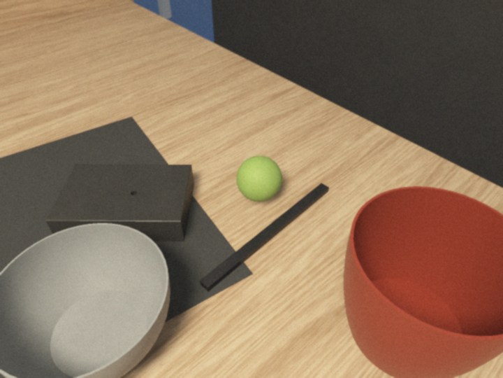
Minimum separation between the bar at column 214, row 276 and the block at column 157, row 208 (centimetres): 4.3
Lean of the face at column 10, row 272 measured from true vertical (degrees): 2
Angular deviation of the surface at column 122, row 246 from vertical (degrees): 15
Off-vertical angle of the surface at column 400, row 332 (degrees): 3
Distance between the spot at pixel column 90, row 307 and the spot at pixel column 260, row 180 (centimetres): 16.8
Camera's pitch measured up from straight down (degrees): 47
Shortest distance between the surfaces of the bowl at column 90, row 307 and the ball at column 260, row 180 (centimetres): 10.6
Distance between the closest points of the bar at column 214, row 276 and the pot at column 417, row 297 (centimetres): 7.8
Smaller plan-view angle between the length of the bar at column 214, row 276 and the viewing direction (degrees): 44
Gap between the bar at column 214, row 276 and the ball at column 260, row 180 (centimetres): 1.8
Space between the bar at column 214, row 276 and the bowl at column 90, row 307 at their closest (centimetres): 3.3
